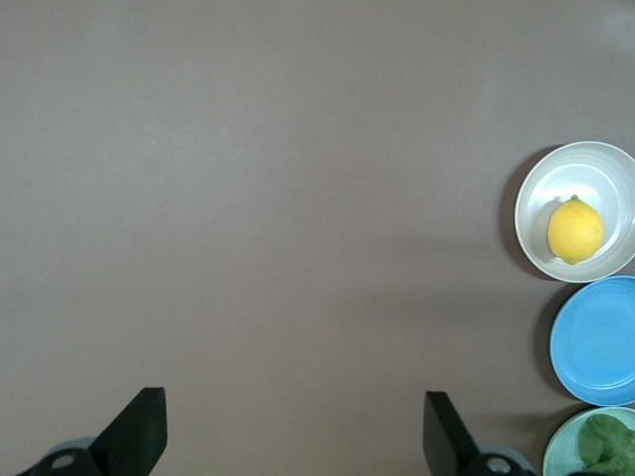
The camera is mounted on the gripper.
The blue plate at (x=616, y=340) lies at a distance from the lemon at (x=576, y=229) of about 20.9 centimeters.
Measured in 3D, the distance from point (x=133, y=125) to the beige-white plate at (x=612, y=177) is 67.1 centimeters.
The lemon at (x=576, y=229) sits 56.7 centimeters from the camera.
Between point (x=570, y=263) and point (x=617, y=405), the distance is 24.4 centimeters.
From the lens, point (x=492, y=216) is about 62.3 centimeters away.
